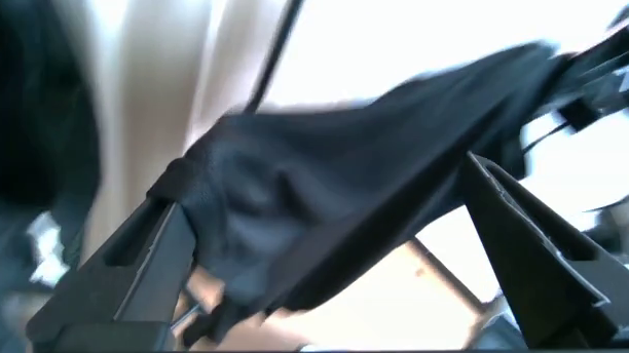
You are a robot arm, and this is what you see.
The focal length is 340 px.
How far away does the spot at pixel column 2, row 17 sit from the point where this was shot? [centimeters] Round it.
~27 centimeters
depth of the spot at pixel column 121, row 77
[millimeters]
~496 millimeters
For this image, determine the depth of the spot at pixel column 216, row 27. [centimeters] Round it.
~55 centimeters
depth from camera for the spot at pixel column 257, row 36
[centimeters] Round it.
~64 centimeters
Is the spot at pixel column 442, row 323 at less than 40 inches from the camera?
no
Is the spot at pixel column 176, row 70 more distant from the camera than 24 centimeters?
yes
